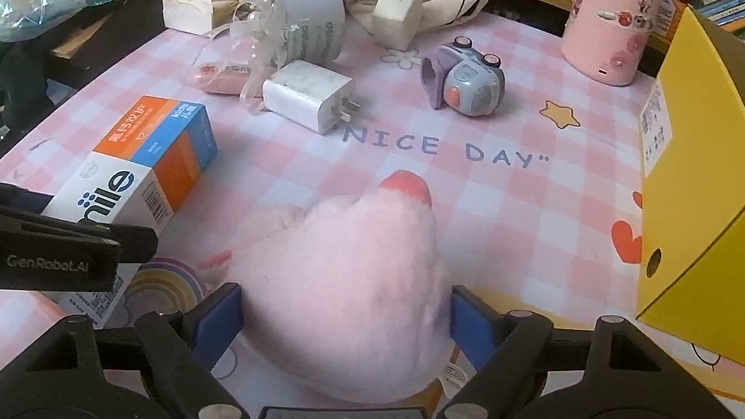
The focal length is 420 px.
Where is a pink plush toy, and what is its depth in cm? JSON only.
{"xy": [351, 275], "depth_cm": 12.0}
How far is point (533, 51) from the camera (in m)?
0.37
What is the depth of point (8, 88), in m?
0.35
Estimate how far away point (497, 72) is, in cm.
27.1
